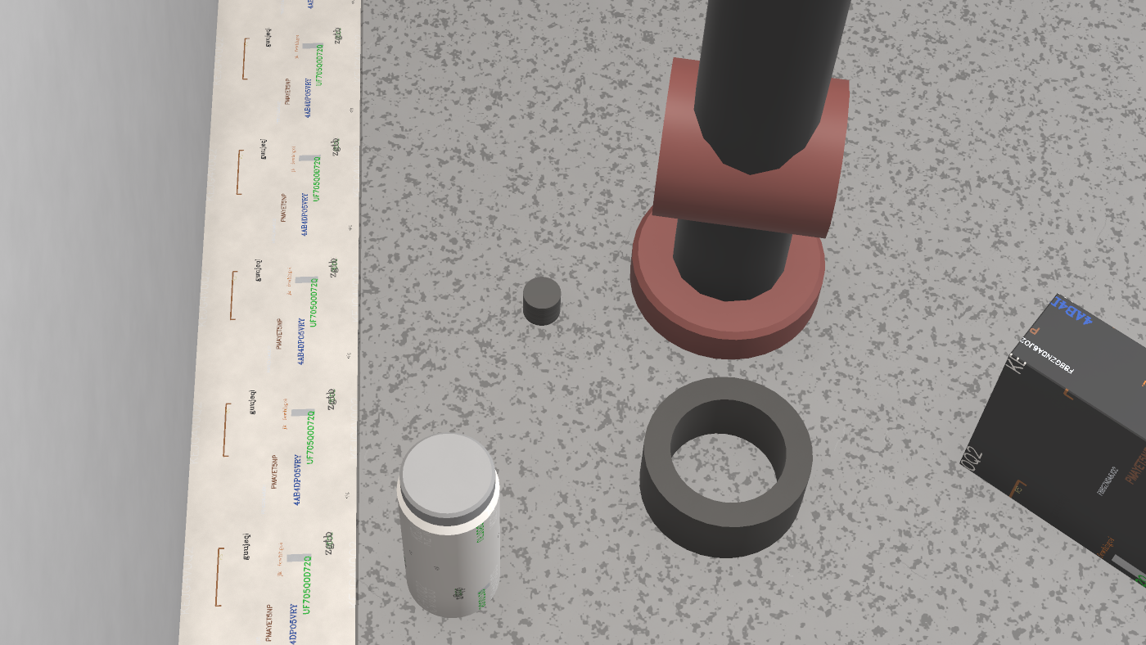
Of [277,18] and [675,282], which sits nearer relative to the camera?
[675,282]

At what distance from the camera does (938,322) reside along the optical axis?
1313 mm

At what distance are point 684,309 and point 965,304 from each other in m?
0.21

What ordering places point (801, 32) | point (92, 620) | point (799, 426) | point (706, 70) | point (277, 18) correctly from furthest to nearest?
point (277, 18)
point (92, 620)
point (799, 426)
point (706, 70)
point (801, 32)

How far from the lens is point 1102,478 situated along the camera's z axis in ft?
3.79

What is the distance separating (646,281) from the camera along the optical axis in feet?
4.20

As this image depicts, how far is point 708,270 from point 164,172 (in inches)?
42.39

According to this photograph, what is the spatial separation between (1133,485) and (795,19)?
37.6 cm

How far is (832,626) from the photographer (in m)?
1.19

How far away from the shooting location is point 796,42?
40.16 inches

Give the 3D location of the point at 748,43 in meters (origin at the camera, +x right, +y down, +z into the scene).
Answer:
(0.098, -0.156, 1.027)

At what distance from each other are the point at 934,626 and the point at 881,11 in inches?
20.58

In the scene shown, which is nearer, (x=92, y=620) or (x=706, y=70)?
(x=706, y=70)

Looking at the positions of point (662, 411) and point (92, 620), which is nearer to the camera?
point (662, 411)

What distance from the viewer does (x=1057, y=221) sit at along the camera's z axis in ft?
4.47

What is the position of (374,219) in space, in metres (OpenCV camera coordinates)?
(-0.145, -0.075, 1.344)

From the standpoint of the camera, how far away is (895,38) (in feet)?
4.76

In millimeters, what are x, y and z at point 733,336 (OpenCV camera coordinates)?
(110, 10, 1263)

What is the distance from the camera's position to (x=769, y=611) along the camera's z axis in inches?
46.94

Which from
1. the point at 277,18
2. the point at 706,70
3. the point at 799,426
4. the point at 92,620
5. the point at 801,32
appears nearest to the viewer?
the point at 801,32

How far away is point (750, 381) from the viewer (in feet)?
4.02

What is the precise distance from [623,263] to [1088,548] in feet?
1.24

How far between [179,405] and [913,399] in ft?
3.86
